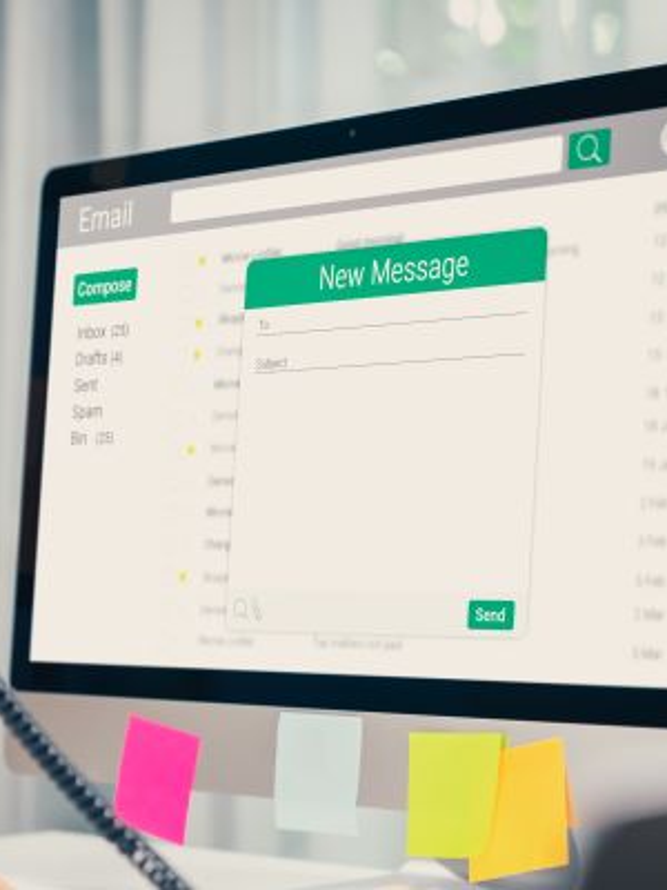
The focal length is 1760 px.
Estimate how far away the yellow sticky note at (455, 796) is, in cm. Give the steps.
Opposite edges: (455, 731), (455, 860)
True size ≈ 7.5 cm
Size in pixels = 860 - 731 = 129 px
Depth = focal length · true size / size in pixels = 1760 · 7.5 / 129 = 102.3 cm
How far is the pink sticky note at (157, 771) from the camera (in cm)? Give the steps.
Opposite edges: (165, 723), (145, 835)
True size ≈ 7.4 cm
Size in pixels = √((165 - 145)² + (835 - 723)²) = 114 px
Depth = focal length · true size / size in pixels = 1760 · 7.4 / 114 = 114.2 cm
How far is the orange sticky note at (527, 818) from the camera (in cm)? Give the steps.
Opposite edges: (521, 743), (521, 874)
True size ≈ 7.5 cm
Size in pixels = 874 - 743 = 131 px
Depth = focal length · true size / size in pixels = 1760 · 7.5 / 131 = 100.8 cm
